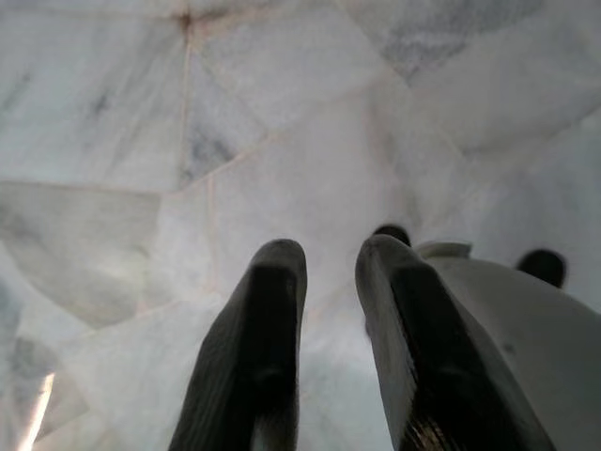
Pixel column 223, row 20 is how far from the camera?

69.0 cm.

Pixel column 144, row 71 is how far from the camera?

71.4 cm.

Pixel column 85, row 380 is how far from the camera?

75.0 cm.

